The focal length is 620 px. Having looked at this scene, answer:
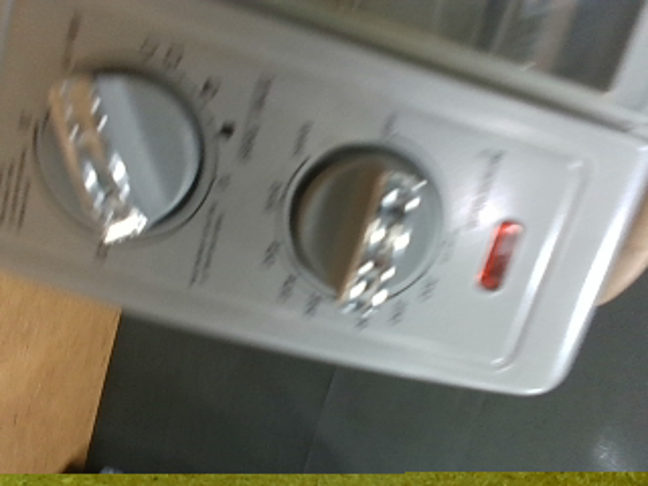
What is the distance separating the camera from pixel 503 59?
160 millimetres

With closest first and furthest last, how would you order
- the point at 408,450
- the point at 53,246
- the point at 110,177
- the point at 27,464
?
the point at 110,177 → the point at 53,246 → the point at 27,464 → the point at 408,450

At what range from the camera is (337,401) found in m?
0.531

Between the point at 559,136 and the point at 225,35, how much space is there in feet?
0.286

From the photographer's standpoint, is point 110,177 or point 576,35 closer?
point 110,177

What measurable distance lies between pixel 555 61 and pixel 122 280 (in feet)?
0.410

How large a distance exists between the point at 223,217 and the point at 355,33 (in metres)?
0.055

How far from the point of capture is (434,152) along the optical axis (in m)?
0.155

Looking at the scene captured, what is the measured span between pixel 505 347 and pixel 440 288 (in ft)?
0.088

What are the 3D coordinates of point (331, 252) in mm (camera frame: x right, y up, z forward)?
(-1, -3, 150)

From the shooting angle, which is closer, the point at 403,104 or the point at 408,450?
the point at 403,104

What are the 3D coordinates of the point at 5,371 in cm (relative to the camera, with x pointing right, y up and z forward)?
(-19.4, -7.8, 36.9)

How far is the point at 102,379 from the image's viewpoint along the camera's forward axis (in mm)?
546

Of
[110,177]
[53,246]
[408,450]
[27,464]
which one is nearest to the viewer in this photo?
[110,177]

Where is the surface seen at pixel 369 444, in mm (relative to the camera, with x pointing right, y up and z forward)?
(31, -176, 536)

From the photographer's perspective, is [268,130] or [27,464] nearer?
[268,130]

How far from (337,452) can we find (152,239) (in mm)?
431

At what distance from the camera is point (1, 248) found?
0.157 metres

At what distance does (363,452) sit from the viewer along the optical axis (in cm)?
53.9

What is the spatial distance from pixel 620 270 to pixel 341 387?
355 millimetres

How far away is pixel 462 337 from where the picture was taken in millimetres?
170

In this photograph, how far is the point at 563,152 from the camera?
161mm

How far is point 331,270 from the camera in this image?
150mm
